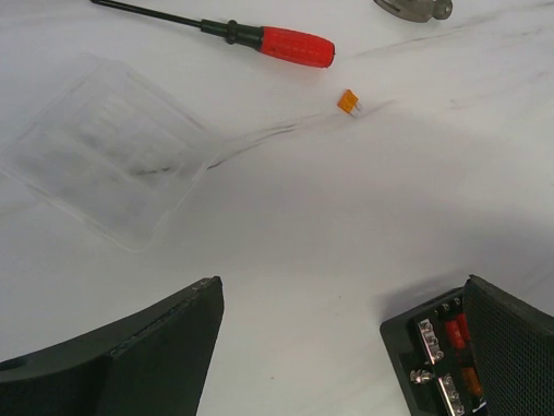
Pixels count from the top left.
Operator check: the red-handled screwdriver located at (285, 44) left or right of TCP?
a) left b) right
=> a
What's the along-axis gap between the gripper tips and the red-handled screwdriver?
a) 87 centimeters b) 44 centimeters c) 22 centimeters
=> c
